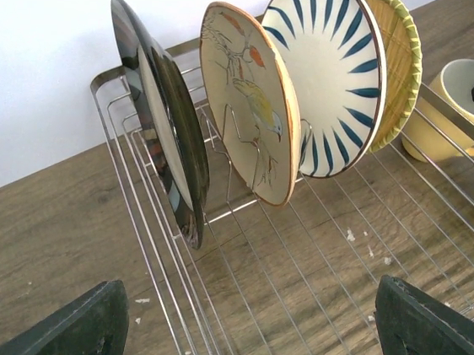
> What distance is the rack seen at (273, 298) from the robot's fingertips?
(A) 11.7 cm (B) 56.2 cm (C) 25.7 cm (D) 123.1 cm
(C)
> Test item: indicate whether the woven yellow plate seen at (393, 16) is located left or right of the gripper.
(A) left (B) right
(B)
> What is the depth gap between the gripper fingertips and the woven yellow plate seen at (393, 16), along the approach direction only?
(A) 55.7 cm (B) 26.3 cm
(B)
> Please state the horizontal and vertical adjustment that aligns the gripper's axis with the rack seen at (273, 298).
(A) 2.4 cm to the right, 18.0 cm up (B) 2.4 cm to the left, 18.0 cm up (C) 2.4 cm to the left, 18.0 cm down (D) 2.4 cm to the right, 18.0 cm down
(D)
